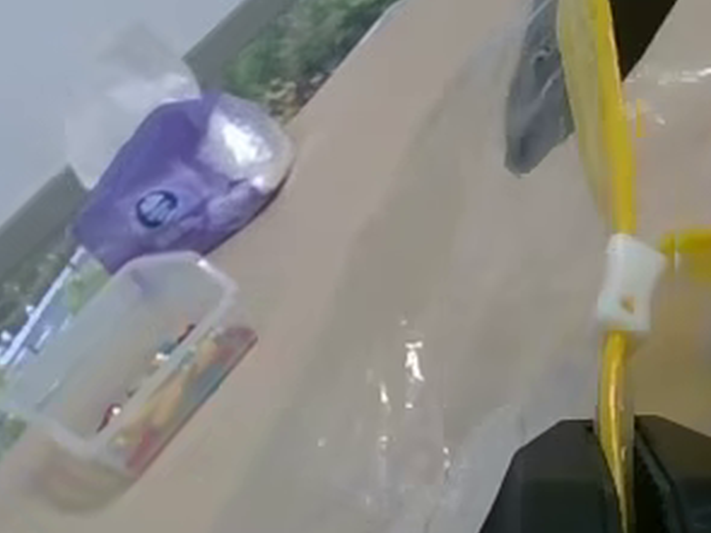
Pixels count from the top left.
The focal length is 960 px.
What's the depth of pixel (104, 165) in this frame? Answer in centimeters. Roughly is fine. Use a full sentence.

Pixel (104, 165) is at a depth of 57cm.

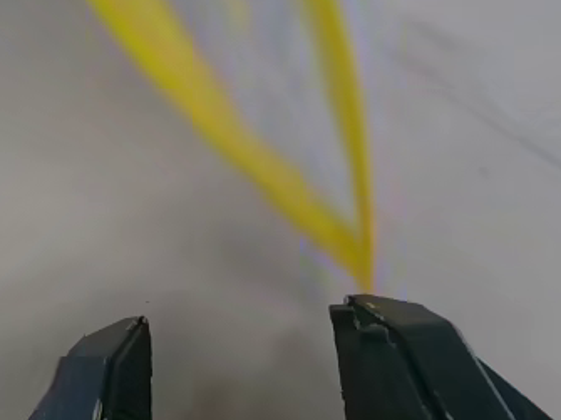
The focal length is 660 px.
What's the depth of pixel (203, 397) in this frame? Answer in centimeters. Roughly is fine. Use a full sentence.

Pixel (203, 397) is at a depth of 11cm.

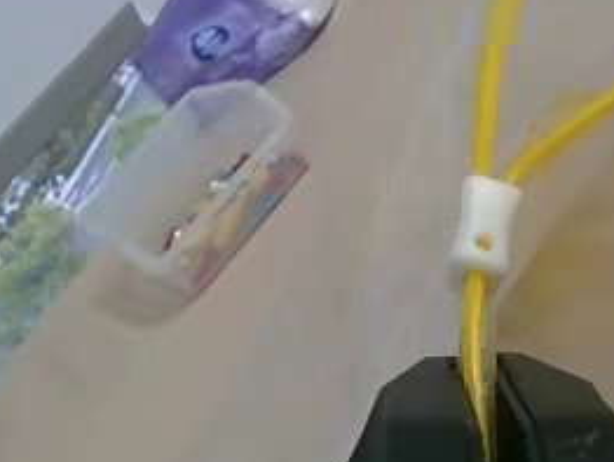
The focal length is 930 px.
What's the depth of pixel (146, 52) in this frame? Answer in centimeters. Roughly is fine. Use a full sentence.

Pixel (146, 52) is at a depth of 55cm.

